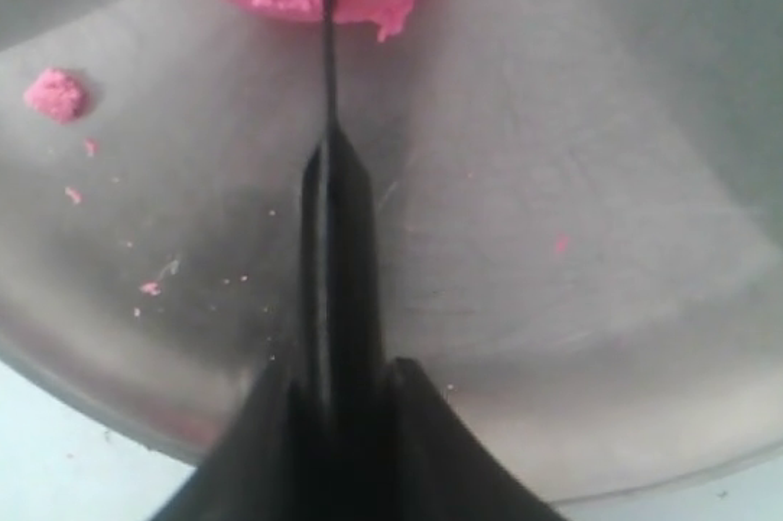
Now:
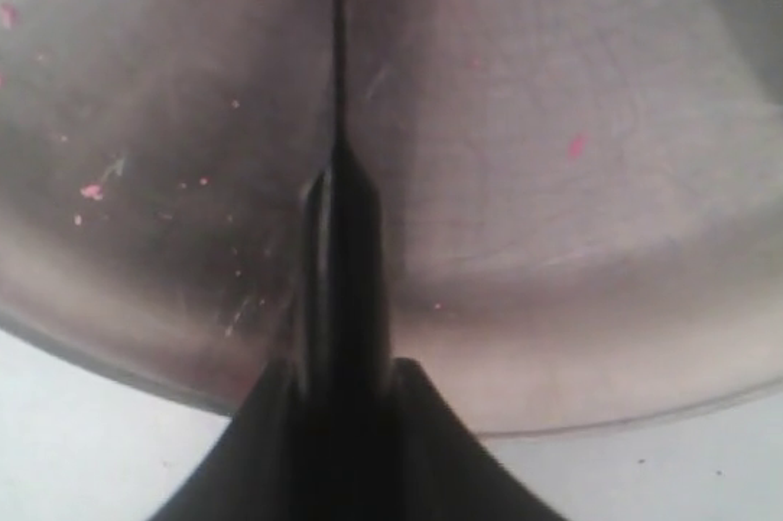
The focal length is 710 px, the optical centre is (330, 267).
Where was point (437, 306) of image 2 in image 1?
[449, 387]
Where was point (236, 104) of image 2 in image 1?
[272, 213]
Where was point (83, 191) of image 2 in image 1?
[142, 287]
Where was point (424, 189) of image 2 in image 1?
[432, 282]
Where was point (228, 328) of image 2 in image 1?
hidden
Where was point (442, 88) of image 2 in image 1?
[444, 197]
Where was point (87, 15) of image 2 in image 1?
[154, 145]
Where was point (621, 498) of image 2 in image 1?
out of view
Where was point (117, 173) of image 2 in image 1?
[172, 272]
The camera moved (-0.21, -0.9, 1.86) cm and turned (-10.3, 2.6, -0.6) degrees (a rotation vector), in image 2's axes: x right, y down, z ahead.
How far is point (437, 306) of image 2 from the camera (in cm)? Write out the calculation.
Same point in image 1: (449, 387)
Lens distortion: small
Without the rotation = (449, 387) rotated by (10.3, -2.6, 0.6) degrees = (414, 259)
Disparity in y = 259 − 306 = -47 px
Pixels from centre = 259 − 267 = -8 px
Depth = (focal length × move down − pixels from centre × move ahead) ÷ disparity = (710 × (-0.9) − (-8) × 1.86) ÷ (-47) = (-639 − (-14.88)) ÷ (-47) = -624.12 ÷ (-47) = 13.3 cm
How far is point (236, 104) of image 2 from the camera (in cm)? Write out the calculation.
Same point in image 1: (272, 213)
Lens distortion: small
Without the rotation = (272, 213) rotated by (10.3, -2.6, 0.6) degrees = (238, 80)
Disparity in y = 80 − 104 = -24 px
Pixels from centre = 80 − 267 = -187 px
Depth = (focal length × move down − pixels from centre × move ahead) ÷ disparity = (710 × (-0.9) − (-187) × 1.86) ÷ (-24) = (-639 − (-347.82)) ÷ (-24) = -291.18 ÷ (-24) = 12.1 cm
